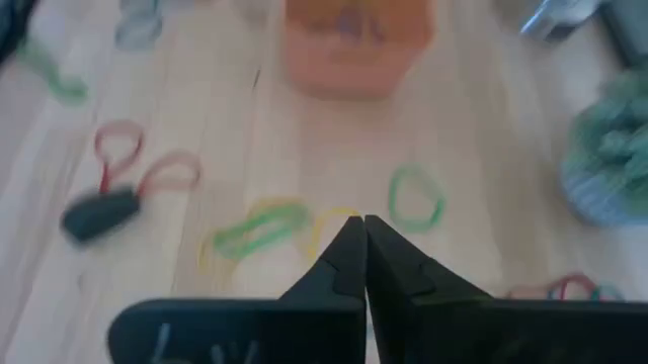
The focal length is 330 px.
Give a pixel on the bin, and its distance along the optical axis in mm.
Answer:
(349,41), 277 mm

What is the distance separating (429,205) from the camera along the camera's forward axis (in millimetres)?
315

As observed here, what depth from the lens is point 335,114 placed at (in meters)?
0.340

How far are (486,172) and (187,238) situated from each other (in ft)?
0.972

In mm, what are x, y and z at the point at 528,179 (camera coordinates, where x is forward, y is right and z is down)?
(351, 219, -3)

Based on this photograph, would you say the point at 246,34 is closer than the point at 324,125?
No

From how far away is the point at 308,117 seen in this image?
0.332m

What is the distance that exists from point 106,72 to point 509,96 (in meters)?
0.442

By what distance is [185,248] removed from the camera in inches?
10.20

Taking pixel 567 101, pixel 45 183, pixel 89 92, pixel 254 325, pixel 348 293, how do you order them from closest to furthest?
pixel 254 325, pixel 348 293, pixel 45 183, pixel 89 92, pixel 567 101

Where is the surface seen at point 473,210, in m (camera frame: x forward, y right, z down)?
(0.322, 0.146, 0.028)

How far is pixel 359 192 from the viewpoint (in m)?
0.308

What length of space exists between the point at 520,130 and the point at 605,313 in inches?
15.89

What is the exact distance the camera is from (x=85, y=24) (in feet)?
1.083

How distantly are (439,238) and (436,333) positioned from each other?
0.896ft

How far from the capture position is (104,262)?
0.244 metres

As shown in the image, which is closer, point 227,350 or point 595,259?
point 227,350

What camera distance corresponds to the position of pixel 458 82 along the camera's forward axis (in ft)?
1.285
